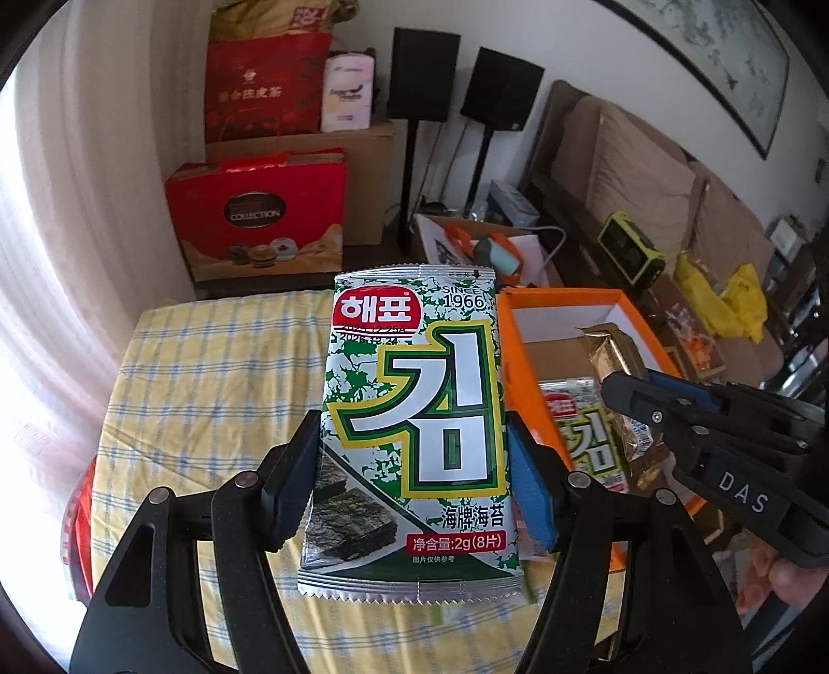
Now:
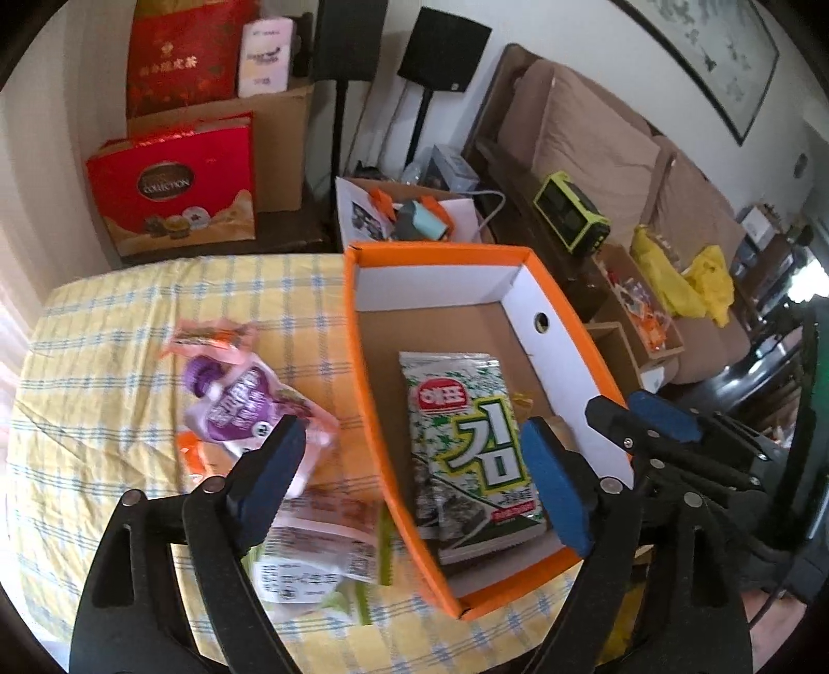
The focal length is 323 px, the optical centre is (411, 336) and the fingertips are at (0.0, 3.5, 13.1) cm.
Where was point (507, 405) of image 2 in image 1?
[603, 413]
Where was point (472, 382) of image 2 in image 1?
[578, 397]
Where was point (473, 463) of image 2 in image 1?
[583, 456]
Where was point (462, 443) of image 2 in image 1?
[576, 440]
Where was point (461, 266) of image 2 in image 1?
[570, 306]
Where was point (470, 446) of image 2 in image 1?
[581, 443]
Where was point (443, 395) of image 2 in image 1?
[560, 406]
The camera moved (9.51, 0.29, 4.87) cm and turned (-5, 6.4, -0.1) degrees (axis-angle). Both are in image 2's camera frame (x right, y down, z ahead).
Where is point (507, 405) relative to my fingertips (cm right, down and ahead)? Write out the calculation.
Same point in image 1: (603, 413)
Lens distortion: too large to triangulate
Estimated depth ≈ 23.2 cm
Right of the camera ≈ 7.3 cm
Down from the camera ≈ 5.2 cm
From the fingertips = (right, down, depth) - fingertips = (7.3, 5.2, 23.2) - (0.0, 3.5, 13.1) = (7.3, 1.7, 10.1) cm
Between the fingers? no
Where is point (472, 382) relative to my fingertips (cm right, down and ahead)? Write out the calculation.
Same point in image 1: (578, 397)
Lens distortion: too large to triangulate
Estimated depth ≈ 24.0 cm
Right of the camera ≈ 4.6 cm
Down from the camera ≈ 3.6 cm
From the fingertips = (right, down, depth) - fingertips = (4.6, 3.6, 24.0) - (0.0, 3.5, 13.1) = (4.6, 0.1, 10.9) cm
Between the fingers? no
